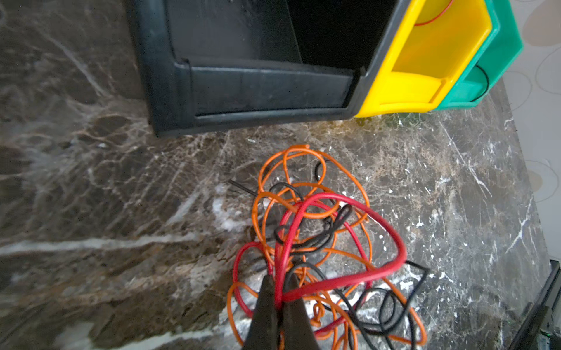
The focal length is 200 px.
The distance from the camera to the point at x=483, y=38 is 15.6 cm.
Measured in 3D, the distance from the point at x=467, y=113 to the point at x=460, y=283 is 25.4 cm.
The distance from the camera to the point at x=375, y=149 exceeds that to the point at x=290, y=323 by 12.3 cm.
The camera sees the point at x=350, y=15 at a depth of 11.5 cm.
